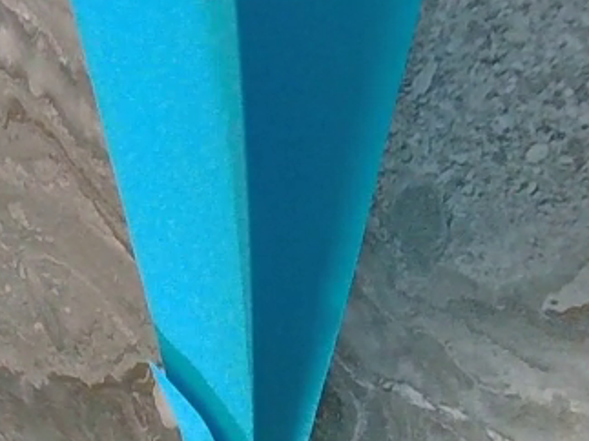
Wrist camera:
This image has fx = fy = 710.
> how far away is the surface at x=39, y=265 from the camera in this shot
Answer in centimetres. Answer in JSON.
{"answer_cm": 21.3}
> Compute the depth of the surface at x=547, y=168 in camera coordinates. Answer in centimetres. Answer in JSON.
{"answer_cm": 10.4}
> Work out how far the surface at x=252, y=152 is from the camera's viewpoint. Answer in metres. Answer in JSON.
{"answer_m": 0.128}
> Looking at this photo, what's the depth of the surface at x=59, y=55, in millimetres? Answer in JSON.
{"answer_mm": 172}
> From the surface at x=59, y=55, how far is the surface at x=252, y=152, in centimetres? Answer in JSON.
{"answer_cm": 7.2}
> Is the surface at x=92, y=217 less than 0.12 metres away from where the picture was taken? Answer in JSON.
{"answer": false}
